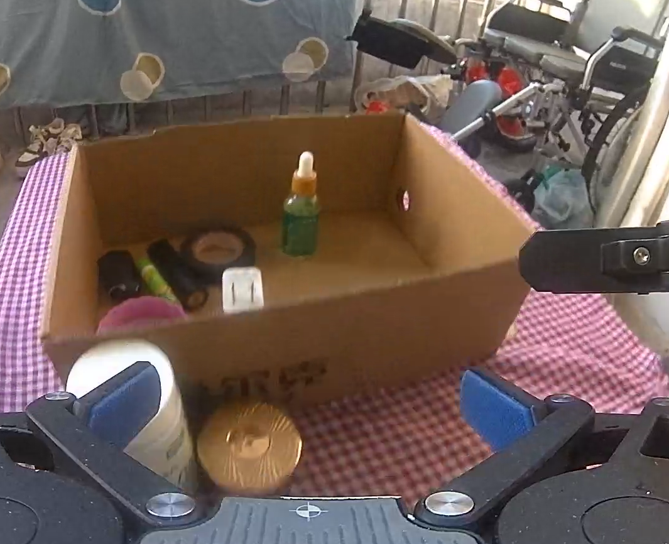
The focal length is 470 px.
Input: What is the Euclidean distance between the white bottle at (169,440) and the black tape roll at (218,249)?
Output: 22.4 centimeters
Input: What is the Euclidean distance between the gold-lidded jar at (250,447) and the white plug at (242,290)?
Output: 11.1 centimeters
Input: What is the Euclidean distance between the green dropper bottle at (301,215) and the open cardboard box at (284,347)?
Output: 16.0 centimeters
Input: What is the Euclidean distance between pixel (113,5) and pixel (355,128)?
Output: 122.6 centimeters
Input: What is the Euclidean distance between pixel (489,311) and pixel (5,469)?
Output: 28.2 centimeters
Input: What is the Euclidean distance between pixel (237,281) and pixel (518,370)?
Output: 21.9 centimeters
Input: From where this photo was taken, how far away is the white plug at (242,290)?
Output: 30.7 centimeters
